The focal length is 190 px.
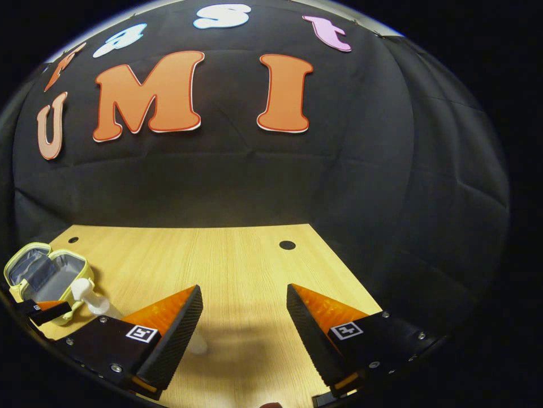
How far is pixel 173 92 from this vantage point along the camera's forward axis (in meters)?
0.361

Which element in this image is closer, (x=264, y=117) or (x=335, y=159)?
(x=264, y=117)

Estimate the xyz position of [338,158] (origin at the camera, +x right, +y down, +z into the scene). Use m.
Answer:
(0.250, -0.184, 0.615)

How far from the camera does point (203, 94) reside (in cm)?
39.4

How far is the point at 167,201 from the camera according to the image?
1.752ft

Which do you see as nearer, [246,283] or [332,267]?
[246,283]

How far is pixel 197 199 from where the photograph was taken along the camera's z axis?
22.05 inches

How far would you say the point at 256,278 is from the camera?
0.404 m

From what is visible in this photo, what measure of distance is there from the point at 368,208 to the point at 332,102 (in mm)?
457

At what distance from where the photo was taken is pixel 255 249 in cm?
53.1

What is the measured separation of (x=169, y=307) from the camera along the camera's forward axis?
3.56 inches

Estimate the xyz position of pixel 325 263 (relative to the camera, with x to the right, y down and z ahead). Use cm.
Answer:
(16.0, 18.9, 47.8)

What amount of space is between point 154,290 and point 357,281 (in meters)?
0.505

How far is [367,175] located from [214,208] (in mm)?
581

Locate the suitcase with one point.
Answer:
(46,277)

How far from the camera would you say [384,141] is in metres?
0.538

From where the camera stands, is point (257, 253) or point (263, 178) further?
point (263, 178)

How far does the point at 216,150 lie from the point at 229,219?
0.921 ft
